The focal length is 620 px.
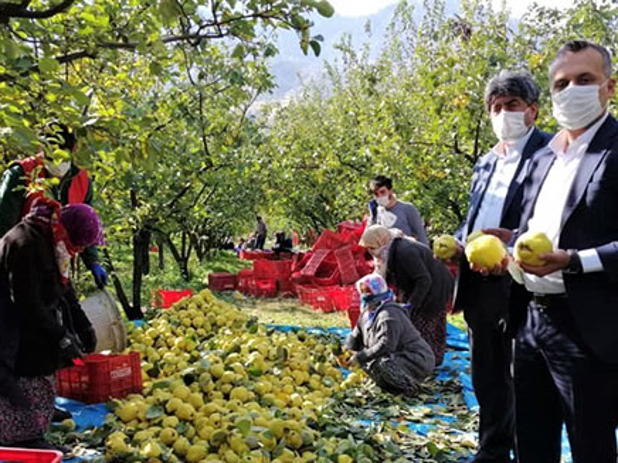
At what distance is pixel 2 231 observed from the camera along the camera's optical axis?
3837mm

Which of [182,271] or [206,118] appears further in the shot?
[182,271]

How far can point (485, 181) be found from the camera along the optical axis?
3.35 meters

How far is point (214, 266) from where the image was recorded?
53.1 ft

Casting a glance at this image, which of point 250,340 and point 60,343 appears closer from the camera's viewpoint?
point 60,343

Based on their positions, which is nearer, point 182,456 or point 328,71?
point 182,456

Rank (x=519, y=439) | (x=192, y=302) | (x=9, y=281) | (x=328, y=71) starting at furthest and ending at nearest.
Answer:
(x=328, y=71) → (x=192, y=302) → (x=9, y=281) → (x=519, y=439)

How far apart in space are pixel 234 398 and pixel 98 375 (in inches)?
38.5

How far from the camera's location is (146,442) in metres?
3.38

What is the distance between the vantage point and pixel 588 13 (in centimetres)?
707

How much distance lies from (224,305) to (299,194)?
9.41 m

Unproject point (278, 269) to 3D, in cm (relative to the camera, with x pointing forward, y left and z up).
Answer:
(1088, 53, -67)

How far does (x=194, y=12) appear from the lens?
2.50 metres

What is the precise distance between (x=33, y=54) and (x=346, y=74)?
704 inches

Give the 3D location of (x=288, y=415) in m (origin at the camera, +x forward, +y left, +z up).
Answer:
(3.87, 0.13, -1.14)

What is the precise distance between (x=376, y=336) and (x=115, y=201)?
4.36m

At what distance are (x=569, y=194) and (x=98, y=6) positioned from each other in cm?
246

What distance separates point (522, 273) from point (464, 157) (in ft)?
22.2

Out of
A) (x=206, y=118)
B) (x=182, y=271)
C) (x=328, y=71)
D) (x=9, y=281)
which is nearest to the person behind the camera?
(x=9, y=281)

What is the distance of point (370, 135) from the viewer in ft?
35.8

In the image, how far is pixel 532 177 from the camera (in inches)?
97.4

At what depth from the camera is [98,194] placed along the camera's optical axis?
745cm

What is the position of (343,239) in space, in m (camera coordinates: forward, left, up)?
(10.60, -0.59, -0.14)
